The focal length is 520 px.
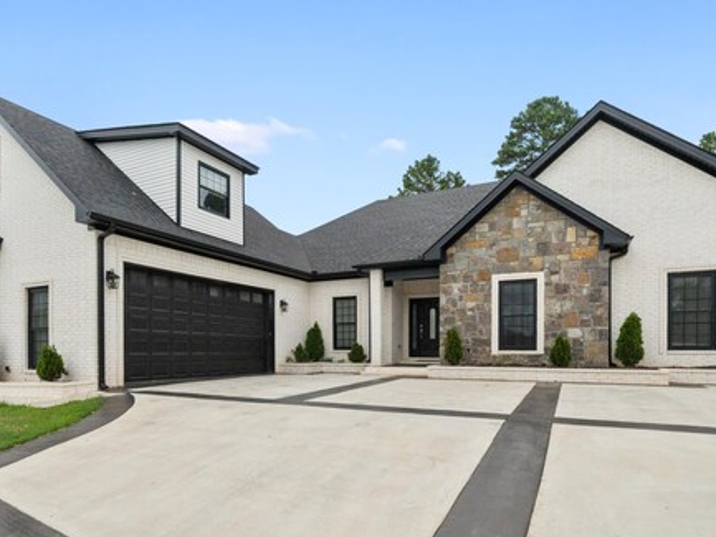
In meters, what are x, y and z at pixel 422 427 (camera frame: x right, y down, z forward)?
(0.78, 1.95, 6.45)

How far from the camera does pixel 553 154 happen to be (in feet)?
46.5

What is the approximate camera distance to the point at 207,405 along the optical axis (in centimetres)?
817

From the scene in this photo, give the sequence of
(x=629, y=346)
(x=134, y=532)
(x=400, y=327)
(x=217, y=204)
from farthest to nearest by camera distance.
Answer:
(x=400, y=327), (x=217, y=204), (x=629, y=346), (x=134, y=532)

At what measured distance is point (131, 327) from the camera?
10812mm

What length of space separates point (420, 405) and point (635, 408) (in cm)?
310

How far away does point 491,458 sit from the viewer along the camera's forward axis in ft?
16.8

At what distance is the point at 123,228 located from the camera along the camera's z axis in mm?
10401

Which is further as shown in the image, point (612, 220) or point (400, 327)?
point (400, 327)

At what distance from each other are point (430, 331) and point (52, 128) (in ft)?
41.7

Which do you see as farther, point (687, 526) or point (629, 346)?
point (629, 346)

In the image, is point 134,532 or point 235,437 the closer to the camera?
point 134,532

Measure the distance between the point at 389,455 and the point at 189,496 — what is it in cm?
198

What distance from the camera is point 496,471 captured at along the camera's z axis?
4.73m

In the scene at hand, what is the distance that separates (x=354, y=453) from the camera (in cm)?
526

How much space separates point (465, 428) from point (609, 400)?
3686 mm

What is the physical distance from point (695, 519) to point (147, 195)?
12.5m

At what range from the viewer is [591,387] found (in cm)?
1072

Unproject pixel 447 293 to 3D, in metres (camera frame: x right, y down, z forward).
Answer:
(2.31, 0.64, 13.68)

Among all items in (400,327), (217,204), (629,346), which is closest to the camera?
(629,346)

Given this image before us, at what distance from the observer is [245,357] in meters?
14.8

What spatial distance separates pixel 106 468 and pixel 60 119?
40.1ft

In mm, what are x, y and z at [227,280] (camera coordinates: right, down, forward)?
(-3576, 310, 13844)
